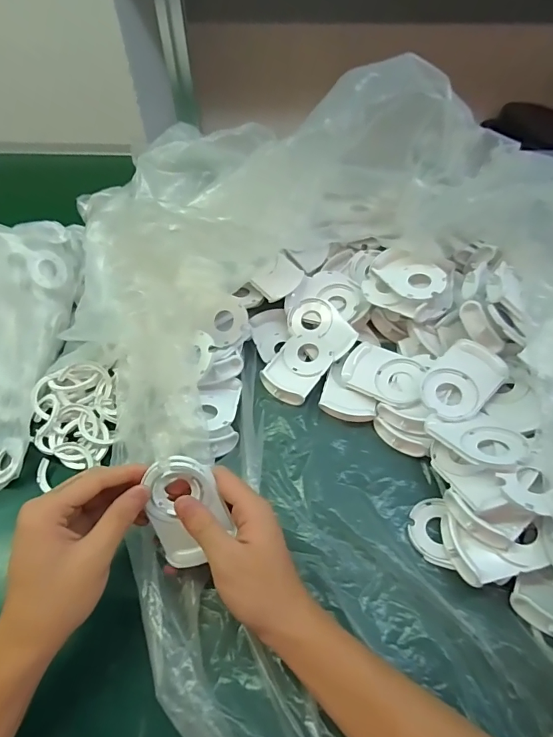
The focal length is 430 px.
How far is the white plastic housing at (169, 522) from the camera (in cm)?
32.7
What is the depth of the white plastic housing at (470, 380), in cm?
40.5
